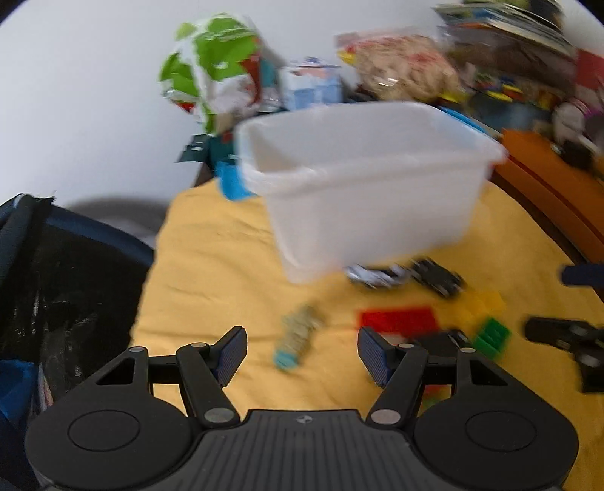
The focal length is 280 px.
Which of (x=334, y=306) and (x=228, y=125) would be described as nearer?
(x=334, y=306)

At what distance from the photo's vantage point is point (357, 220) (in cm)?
25.9

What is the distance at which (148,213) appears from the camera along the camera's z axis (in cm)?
78.1

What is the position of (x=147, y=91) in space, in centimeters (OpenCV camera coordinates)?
(-39.0, -44.7, 52.9)

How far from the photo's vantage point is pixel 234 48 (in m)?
0.42

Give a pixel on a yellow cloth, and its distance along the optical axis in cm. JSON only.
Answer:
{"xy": [211, 257], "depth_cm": 35.3}

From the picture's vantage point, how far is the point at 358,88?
0.55 m

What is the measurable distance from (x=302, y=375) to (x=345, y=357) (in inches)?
1.65

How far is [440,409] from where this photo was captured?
0.06 metres

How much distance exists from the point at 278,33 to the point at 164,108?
0.34m

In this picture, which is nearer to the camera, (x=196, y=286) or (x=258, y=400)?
(x=258, y=400)

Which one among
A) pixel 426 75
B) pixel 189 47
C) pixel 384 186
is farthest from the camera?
pixel 426 75

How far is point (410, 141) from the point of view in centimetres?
38.3

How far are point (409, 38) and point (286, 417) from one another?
74.5cm

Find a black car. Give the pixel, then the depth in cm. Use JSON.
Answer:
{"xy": [438, 278], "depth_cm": 27.7}

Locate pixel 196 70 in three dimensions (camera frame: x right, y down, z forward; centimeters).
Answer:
(-19.2, -36.0, 39.3)

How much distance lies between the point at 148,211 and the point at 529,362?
95.1 centimetres

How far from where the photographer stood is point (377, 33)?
19.84 inches

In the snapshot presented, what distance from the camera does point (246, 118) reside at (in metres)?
0.49

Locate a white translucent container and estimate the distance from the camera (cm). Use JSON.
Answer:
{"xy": [362, 178], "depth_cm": 22.1}

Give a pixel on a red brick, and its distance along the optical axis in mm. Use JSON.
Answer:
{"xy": [398, 320], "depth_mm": 237}

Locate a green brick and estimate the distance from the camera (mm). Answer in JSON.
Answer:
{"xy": [491, 336], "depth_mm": 215}
